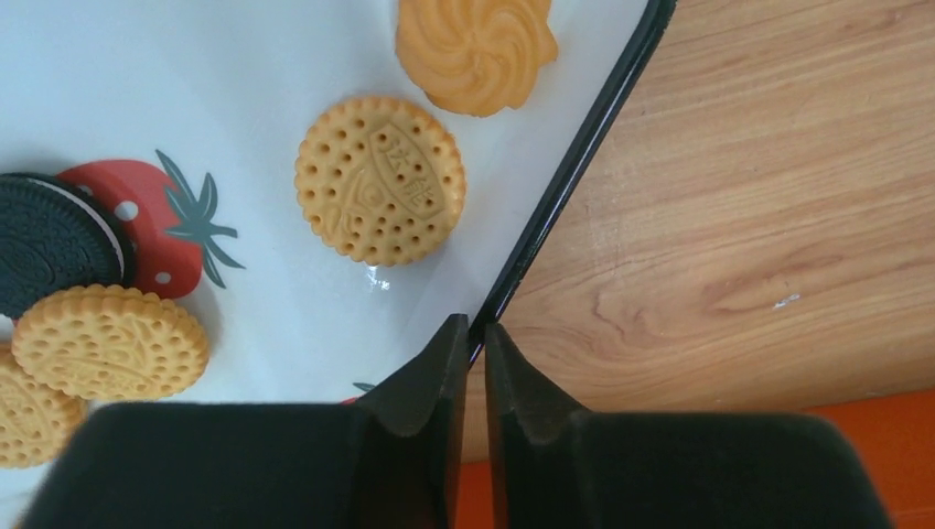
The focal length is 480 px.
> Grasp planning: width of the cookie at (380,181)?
4.8 centimeters
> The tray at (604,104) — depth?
13.1 centimeters
